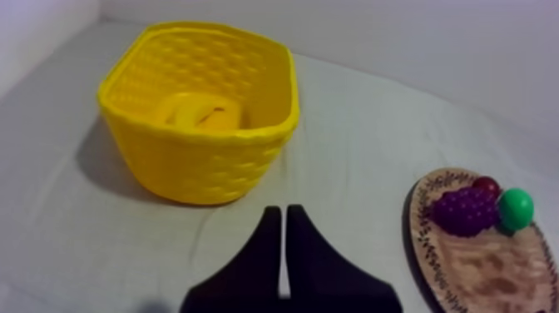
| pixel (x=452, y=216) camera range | 37.6 centimeters |
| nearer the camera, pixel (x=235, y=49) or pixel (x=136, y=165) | pixel (x=136, y=165) |
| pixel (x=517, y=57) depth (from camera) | 62.2 centimeters |
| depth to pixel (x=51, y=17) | 46.3 centimeters |
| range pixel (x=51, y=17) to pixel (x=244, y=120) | 44.8 centimeters |
